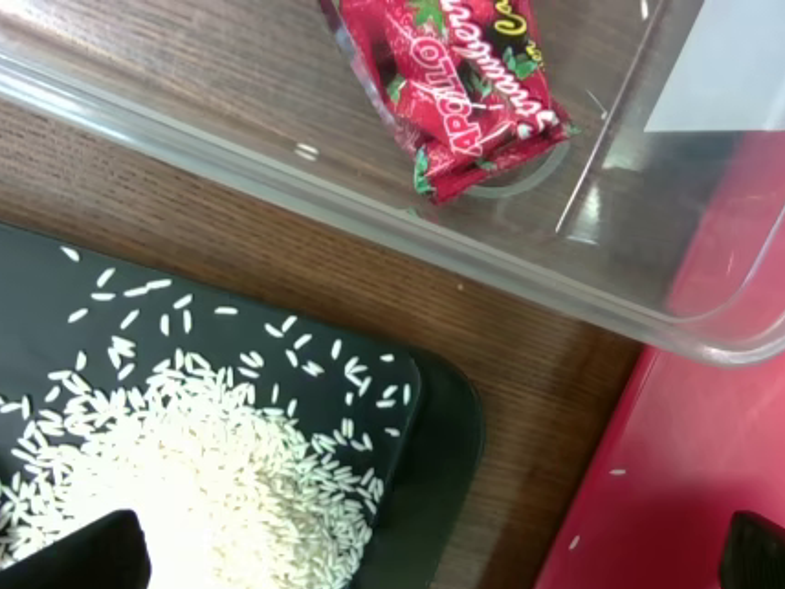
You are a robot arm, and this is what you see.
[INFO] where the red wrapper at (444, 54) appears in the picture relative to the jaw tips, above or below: above
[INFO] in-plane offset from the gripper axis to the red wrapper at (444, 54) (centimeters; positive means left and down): [-0.2, -6.9]
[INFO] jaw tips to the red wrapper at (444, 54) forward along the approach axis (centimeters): 9.3
